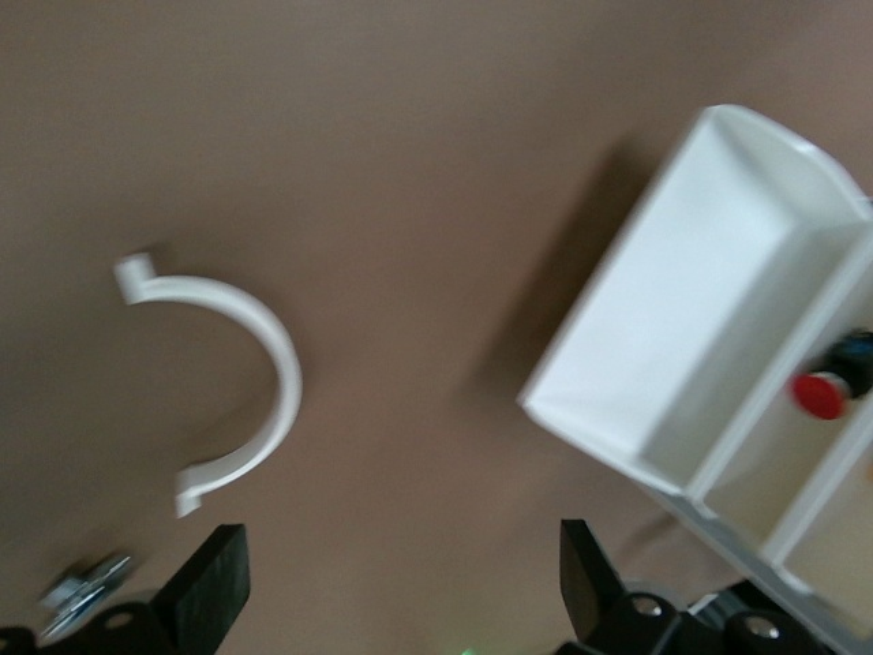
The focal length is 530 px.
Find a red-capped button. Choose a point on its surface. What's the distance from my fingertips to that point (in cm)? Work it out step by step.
Where the fingertips would meet: at (407, 533), depth ≈ 16.4 cm
Red-capped button: at (820, 392), depth ≈ 38.6 cm
Forward = object depth − fingertip depth = 38.6 − 16.4 = 22.2 cm
Right of the fingertips ≈ 29.0 cm
Down from the fingertips ≈ -1.9 cm
Straight-line distance = √(forward² + right² + down²) = √(22.2² + 29.0² + (-1.9)²) = 36.6 cm
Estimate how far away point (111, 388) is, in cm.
36.2
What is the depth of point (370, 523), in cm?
48.8
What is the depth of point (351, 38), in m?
0.341
